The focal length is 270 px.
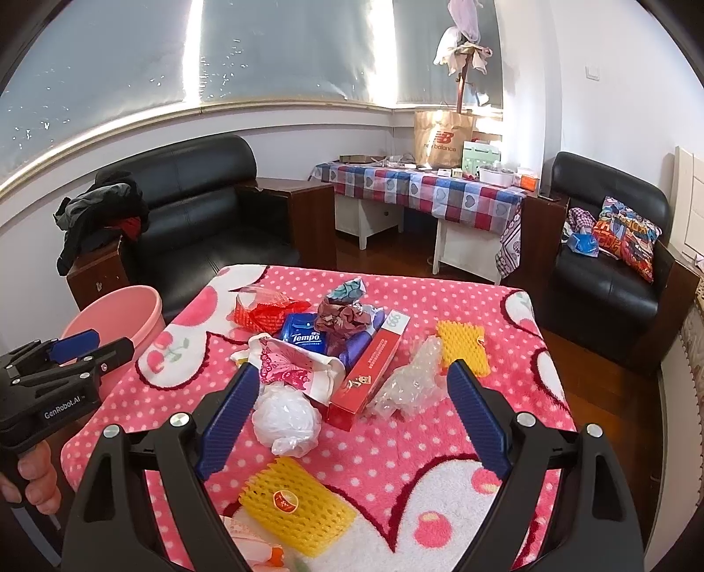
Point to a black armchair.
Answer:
(598, 286)

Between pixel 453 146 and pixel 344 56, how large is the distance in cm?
103.5

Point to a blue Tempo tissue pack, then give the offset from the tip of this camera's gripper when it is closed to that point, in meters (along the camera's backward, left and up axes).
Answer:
(306, 337), offset (-0.155, 0.051, -0.014)

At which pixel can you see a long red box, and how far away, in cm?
[372,370], 23.2 cm

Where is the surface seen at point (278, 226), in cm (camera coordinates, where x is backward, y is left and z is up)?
(-90.9, 26.1, 22.2)

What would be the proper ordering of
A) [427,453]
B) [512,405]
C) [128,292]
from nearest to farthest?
1. [427,453]
2. [512,405]
3. [128,292]

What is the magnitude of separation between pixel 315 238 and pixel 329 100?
1.17m

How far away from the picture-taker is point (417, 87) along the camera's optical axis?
1.62 metres

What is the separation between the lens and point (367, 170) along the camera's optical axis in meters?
1.40

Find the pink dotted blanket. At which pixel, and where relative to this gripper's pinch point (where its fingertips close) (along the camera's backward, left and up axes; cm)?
[396,445], offset (-7.6, -3.6, -9.7)

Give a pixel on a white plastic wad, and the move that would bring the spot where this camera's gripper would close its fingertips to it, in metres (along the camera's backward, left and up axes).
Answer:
(286, 418), offset (-0.049, 0.049, -0.057)

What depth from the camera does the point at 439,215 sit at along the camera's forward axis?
3.982 ft

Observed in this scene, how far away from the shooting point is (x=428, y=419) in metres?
0.22

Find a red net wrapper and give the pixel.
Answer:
(260, 310)

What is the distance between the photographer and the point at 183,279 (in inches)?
29.73

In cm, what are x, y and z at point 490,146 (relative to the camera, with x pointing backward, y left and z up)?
(-119.7, -75.1, 78.6)

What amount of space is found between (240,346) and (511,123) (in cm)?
176.3

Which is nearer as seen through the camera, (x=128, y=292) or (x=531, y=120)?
(x=128, y=292)

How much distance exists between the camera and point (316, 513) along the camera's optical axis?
137mm

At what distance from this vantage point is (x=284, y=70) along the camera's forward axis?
1.18m

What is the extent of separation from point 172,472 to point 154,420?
24.3cm

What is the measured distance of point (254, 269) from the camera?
17.56 inches

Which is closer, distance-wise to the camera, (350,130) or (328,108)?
(328,108)
